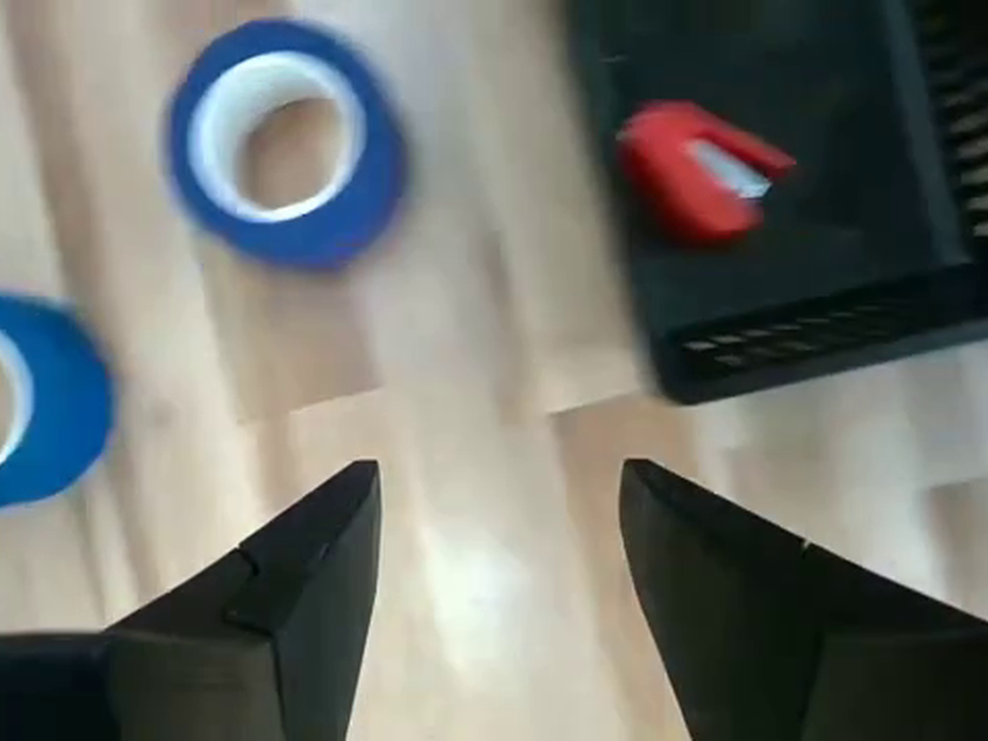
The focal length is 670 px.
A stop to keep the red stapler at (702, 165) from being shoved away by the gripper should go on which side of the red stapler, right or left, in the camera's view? right
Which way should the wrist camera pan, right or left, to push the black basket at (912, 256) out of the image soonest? left
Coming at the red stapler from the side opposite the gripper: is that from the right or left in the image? right
